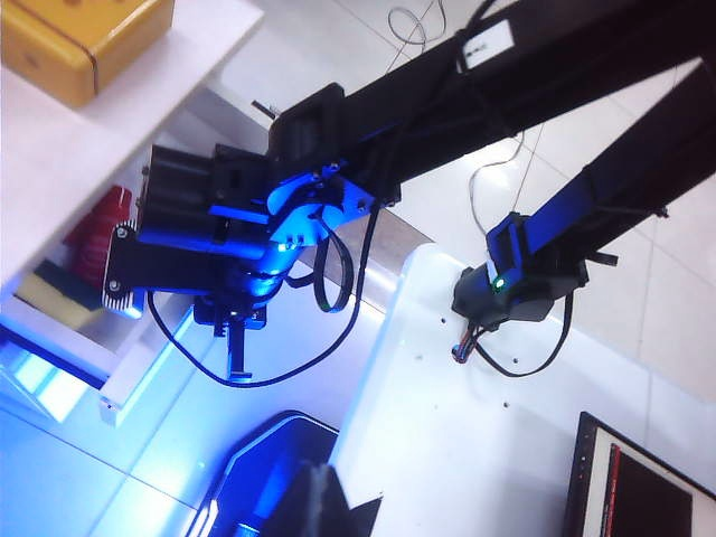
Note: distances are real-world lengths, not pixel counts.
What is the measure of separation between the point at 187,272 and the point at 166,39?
26.5cm

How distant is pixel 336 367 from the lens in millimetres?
1251

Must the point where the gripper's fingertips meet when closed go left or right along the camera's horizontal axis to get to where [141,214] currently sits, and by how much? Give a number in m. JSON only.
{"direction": "left", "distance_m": 0.121}

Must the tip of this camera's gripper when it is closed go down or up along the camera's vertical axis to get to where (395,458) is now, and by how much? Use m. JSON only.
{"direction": "down", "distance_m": 0.129}

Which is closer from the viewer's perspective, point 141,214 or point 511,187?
point 141,214

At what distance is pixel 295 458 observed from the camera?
105.6 centimetres

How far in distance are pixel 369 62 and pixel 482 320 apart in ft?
4.49

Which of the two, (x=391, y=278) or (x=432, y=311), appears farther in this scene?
(x=391, y=278)

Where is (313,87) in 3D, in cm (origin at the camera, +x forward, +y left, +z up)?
(152.9, 16.2, 54.7)

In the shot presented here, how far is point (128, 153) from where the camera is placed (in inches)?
17.76

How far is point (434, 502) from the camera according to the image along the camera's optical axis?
17.71 inches

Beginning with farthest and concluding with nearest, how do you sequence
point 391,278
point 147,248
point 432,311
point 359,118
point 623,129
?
point 623,129 → point 391,278 → point 432,311 → point 147,248 → point 359,118

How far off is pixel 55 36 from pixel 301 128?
0.839ft

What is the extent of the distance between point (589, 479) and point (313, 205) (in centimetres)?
35.0

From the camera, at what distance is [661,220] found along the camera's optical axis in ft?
6.64

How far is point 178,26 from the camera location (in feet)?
1.70

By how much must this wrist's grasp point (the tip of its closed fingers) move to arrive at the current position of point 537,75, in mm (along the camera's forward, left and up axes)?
(125, -82, 122)

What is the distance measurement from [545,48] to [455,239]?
4.424 ft

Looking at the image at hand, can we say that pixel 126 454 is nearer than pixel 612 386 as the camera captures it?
No

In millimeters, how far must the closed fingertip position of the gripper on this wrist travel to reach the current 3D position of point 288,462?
1027

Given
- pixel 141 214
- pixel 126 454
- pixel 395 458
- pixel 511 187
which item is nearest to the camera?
pixel 141 214

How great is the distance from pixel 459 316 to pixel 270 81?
46.08 inches

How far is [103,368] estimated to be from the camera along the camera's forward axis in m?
0.47

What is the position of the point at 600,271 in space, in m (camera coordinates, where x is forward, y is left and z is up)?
(1.763, -0.803, -0.005)

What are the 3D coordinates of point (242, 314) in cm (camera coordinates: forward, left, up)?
(40.6, 10.0, -3.6)

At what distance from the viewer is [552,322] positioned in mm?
582

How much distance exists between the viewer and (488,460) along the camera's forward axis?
1.597 ft
